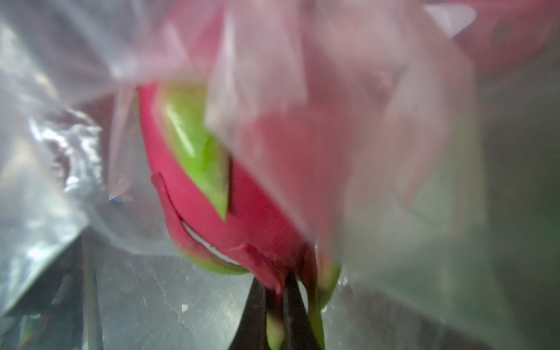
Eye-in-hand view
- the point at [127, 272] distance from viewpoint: 11 in
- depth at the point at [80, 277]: 12 in
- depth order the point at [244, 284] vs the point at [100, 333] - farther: The point at [100, 333]
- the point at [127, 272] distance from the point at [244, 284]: 8 in
